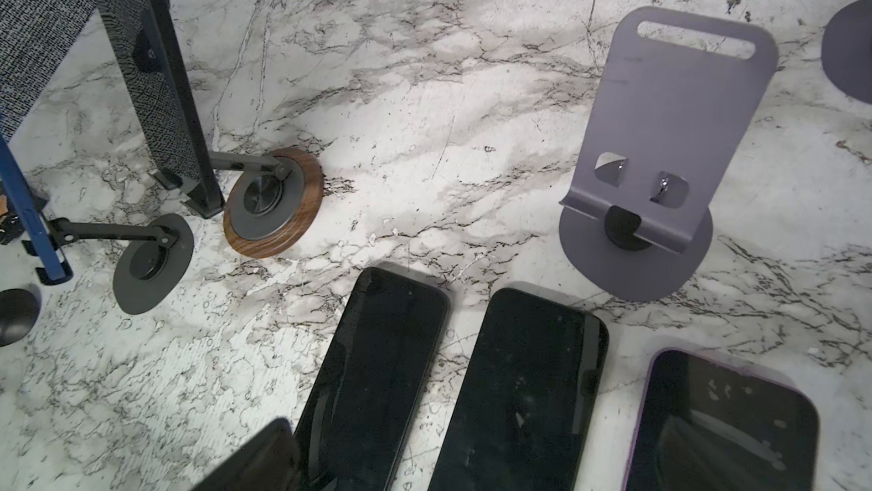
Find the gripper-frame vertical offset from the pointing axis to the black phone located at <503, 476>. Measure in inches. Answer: 4.2 in down
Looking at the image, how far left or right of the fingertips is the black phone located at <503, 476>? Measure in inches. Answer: 0.4 in right
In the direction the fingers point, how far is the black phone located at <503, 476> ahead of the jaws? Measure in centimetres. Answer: 6.0 cm
